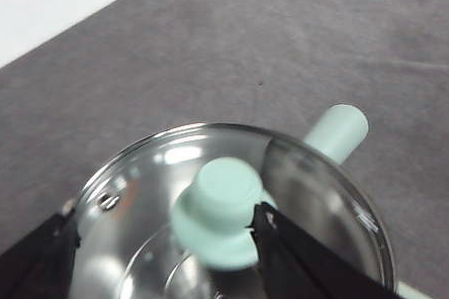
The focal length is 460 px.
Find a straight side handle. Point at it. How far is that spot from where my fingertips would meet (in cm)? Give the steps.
Where the fingertips would meet: pixel (168, 218), depth ≈ 12.3 cm
Straight side handle: pixel (337, 133), depth ≈ 31.2 cm
Forward = object depth − fingertip depth = 31.2 − 12.3 = 18.9 cm
Right of the fingertips ≈ 11.5 cm
Down from the fingertips ≈ -1.3 cm
Distance = √(forward² + right² + down²) = √(18.9² + 11.5² + (-1.3)²) = 22.2 cm
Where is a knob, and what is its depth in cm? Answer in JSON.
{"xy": [223, 209], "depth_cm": 19.4}
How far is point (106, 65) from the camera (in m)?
0.583
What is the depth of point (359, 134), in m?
0.321
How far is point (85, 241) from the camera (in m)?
0.247
